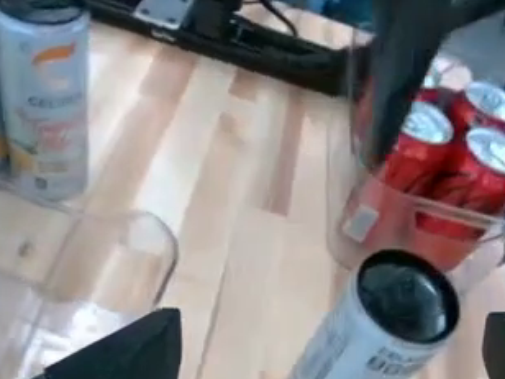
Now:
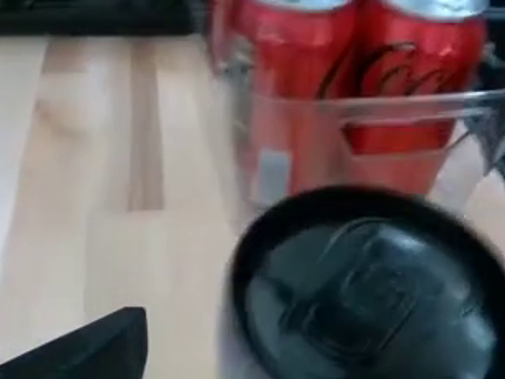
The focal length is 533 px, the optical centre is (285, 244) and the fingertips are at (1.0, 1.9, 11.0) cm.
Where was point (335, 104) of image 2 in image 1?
[413, 198]
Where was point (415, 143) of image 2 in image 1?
[456, 233]
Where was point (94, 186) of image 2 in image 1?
[246, 185]
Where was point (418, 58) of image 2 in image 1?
[475, 186]
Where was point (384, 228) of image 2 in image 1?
[419, 275]
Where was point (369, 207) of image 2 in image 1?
[415, 264]
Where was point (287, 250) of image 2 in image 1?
[374, 271]
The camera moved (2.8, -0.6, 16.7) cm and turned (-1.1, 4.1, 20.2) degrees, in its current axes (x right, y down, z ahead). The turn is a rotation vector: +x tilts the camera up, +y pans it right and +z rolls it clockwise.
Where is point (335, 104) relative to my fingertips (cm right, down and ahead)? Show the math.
Same point in image 1: (413, 198)
Lens distortion: small
With the camera's turn undone = (413, 198) rotated by (1.1, -4.1, -20.2) degrees = (349, 154)
Disparity in y = 154 - 104 = 50 px
Pixels from centre = 154 - 244 = -90 px
Depth = (focal length * move down - pixels from centre * move ahead) / disparity = (533 * (-0.6) - (-90) * 16.7) / 50 = (-319.8 - (-1503)) / 50 = 1183.2 / 50 = 23.7 cm
Right of the camera = (x - centre x) * depth / focal length = (335 - 285) * 23.7 / 533 = 2.2 cm
Down from the camera = (y - centre y) * depth / focal length = (104 - 244) * 23.7 / 533 = -6.2 cm
From the fingertips = (right, down, depth) - fingertips = (2.2, -6.2, 23.7) - (1.0, 1.9, 11.0) = (1.2, -8.1, 12.7) cm
Is that point where the fingertips would close? no
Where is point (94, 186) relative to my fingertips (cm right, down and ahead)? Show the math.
Same point in image 1: (246, 185)
Lens distortion: small
With the camera's turn undone = (246, 185) rotated by (1.1, -4.1, -20.2) degrees = (188, 198)
Disparity in x = 188 - 94 = 94 px
Pixels from centre = 188 - 285 = -97 px
Depth = (focal length * move right - pixels from centre * move ahead) / disparity = (533 * 2.8 - (-97) * 16.7) / 94 = (1492.4 - (-1619.9)) / 94 = 3112.3 / 94 = 33.1 cm
Right of the camera = (x - centre x) * depth / focal length = (94 - 285) * 33.1 / 533 = -11.9 cm
Down from the camera = (y - centre y) * depth / focal length = (186 - 244) * 33.1 / 533 = -3.6 cm
From the fingertips = (right, down, depth) - fingertips = (-11.9, -3.6, 33.1) - (1.0, 1.9, 11.0) = (-12.9, -5.5, 22.1) cm
Is that point where the fingertips would close? no
